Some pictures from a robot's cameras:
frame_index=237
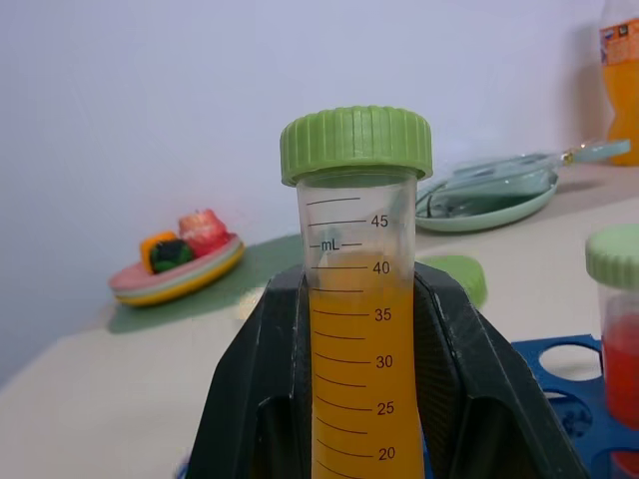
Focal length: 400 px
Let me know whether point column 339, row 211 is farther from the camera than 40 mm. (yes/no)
Yes

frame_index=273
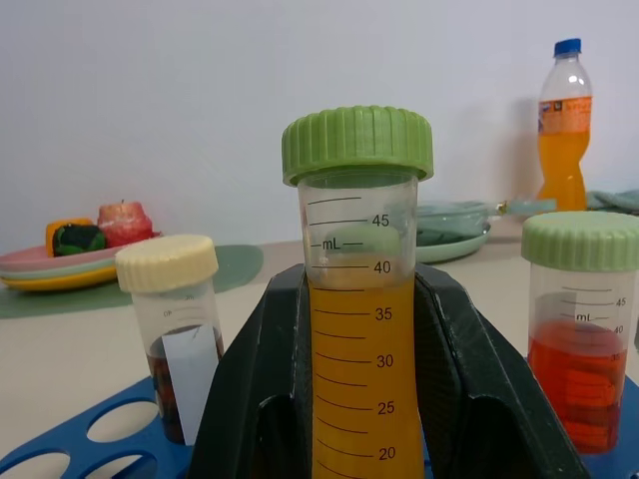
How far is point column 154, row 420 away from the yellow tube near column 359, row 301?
About 123 mm

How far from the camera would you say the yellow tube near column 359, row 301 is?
About 82 mm

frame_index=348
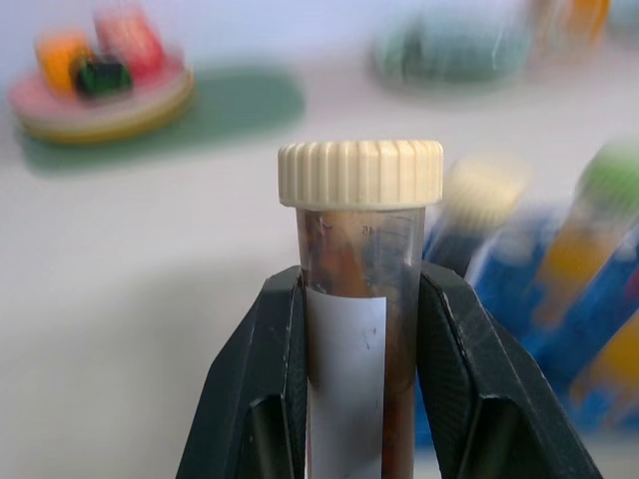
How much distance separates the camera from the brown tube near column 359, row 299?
About 75 mm

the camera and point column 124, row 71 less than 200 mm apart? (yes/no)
No

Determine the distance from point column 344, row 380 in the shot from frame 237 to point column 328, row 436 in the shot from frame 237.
About 15 mm

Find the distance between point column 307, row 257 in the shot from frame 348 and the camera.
About 80 mm

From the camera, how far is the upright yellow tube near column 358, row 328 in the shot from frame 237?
About 82 mm

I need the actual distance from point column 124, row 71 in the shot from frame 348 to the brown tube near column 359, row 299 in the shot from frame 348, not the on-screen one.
About 438 mm

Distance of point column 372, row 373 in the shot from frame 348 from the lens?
About 77 mm

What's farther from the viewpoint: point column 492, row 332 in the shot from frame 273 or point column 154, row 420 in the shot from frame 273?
Point column 154, row 420 in the shot from frame 273

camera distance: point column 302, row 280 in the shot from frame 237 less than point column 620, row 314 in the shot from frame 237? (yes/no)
Yes

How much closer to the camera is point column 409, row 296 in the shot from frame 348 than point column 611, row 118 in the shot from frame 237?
492 mm

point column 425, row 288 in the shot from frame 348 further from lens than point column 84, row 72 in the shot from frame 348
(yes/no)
No

